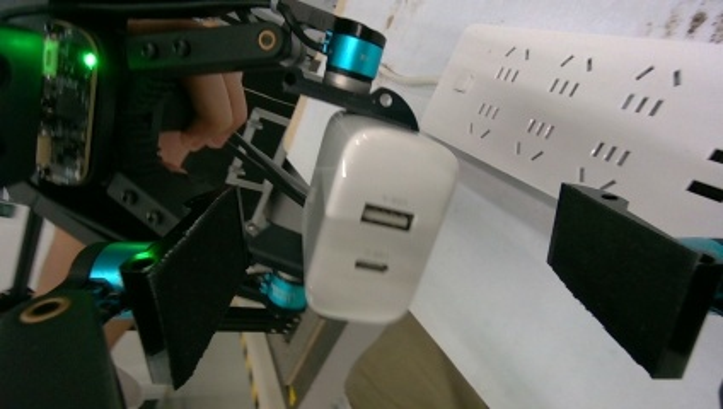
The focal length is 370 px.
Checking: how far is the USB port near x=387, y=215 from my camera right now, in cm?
7.1
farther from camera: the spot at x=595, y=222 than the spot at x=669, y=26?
No
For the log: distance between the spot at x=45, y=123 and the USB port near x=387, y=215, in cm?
9.1
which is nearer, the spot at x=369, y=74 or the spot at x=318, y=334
spot at x=369, y=74
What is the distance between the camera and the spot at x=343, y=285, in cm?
7.6
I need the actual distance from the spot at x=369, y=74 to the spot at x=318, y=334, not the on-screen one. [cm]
174.4
